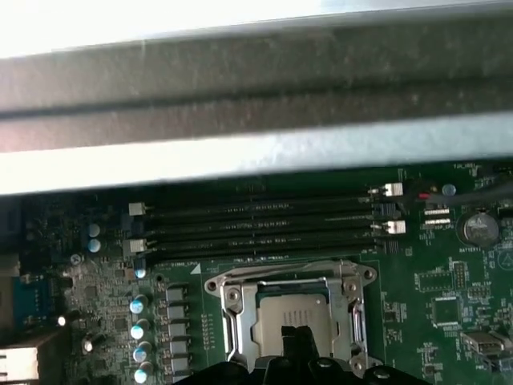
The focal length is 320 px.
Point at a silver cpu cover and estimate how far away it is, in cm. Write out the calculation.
Position in the image: (316, 294)
Edges: (224, 323), (364, 317)
Size in the image = sqrt((364 - 224)**2 + (323 - 317)**2) = 140 px
Actual size ~ 8.2 cm
Distance from the camera = focal length * actual size / size in the image = 320 * 8.2 / 140 = 18.7 cm
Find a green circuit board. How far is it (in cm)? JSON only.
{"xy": [441, 286], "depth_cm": 19.0}
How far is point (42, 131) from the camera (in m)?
0.043
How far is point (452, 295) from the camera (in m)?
0.190
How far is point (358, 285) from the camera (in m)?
0.184
